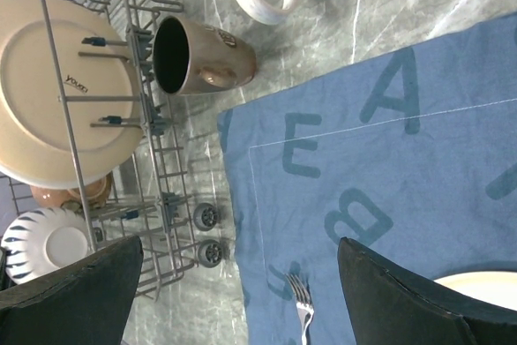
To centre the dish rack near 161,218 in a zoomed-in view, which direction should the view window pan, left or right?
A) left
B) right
A
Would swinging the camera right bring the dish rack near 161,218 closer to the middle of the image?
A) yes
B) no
B
